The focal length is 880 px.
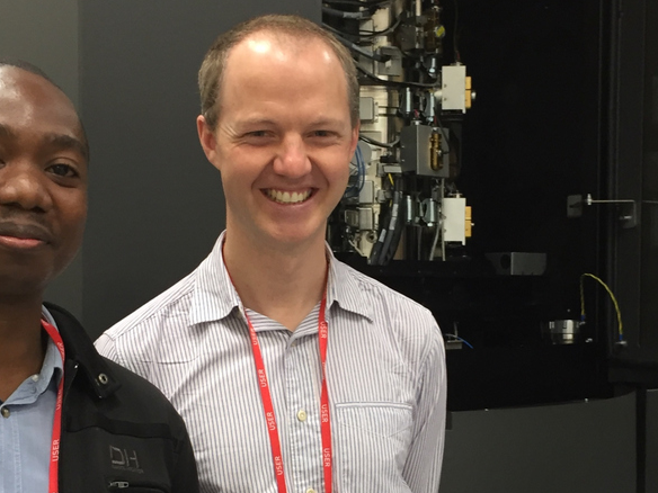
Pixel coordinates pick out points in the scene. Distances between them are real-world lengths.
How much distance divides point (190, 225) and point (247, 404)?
1.79 feet

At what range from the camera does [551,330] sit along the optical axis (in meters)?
3.15

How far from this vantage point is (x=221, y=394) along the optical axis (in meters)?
1.27

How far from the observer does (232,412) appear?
4.14 ft

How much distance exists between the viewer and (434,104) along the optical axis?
2878 mm

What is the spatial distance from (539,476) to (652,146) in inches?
48.7

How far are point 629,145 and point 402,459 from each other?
208 centimetres

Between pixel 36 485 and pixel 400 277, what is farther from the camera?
pixel 400 277

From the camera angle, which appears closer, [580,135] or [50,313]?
[50,313]

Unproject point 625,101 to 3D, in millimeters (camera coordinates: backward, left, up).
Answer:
(-3098, -1034, 504)

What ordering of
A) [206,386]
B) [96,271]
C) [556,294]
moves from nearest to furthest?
[206,386] < [96,271] < [556,294]

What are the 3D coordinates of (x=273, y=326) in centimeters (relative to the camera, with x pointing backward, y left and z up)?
(-132, 8, -12)

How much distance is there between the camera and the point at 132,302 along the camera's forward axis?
5.45 feet

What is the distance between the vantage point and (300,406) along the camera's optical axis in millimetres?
1285

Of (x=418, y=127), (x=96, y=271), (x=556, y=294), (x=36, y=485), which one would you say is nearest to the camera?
(x=36, y=485)

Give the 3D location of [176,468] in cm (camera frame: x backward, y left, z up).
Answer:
(-108, 19, -28)

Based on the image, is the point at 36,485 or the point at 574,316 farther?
the point at 574,316

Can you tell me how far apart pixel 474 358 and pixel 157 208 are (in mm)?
1325

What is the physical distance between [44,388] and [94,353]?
0.26 feet

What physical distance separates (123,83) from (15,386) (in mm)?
807

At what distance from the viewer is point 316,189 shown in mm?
1327

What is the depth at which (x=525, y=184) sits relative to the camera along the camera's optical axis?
10.9 ft

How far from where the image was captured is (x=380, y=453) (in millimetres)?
1307
